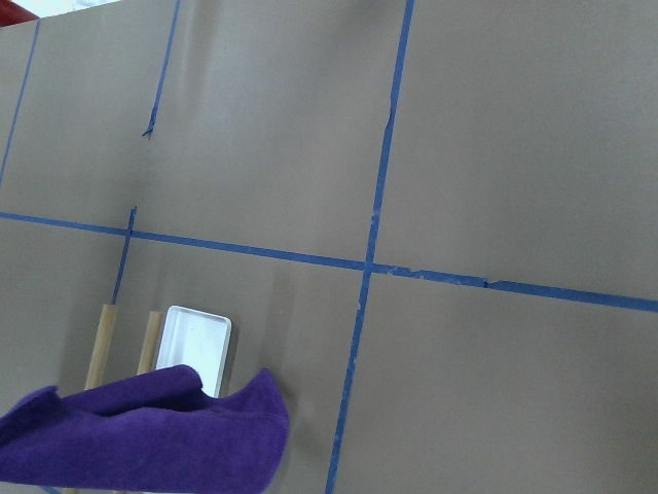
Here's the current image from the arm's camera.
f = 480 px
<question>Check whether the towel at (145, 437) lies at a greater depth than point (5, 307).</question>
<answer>No.</answer>
